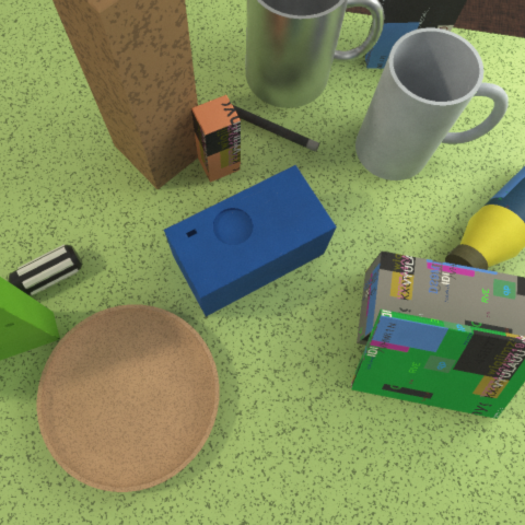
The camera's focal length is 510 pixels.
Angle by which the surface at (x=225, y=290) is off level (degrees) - 89°
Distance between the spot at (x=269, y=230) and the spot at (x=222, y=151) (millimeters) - 87 mm
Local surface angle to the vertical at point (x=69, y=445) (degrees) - 66°
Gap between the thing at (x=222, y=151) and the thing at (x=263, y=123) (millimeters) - 31 mm
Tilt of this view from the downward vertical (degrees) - 19°
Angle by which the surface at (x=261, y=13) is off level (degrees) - 89°
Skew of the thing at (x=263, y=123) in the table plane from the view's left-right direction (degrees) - 27°
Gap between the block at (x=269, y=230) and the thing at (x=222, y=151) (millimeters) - 46 mm
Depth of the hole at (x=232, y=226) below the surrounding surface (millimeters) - 3 mm
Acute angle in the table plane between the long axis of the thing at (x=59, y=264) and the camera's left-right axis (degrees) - 31°
